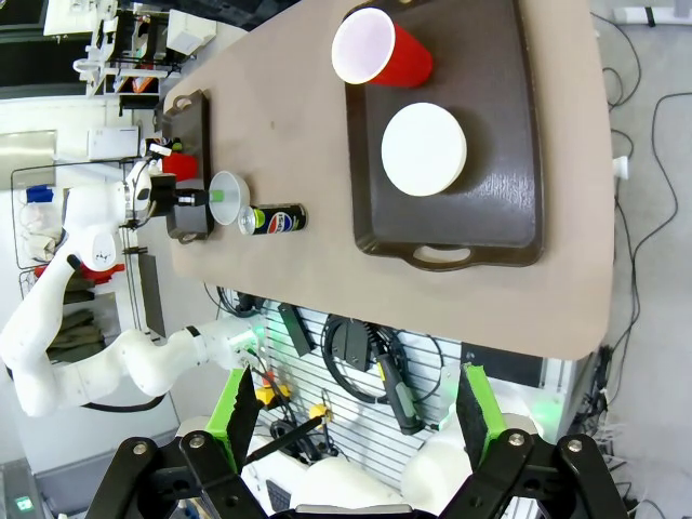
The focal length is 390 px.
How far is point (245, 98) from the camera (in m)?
0.78
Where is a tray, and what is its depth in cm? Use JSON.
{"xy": [489, 215], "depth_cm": 46.8}
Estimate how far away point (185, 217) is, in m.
1.05
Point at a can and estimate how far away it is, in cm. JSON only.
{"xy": [255, 218], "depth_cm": 62.0}
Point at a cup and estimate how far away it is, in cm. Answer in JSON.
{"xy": [373, 51], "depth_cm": 44.0}
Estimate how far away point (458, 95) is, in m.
0.46
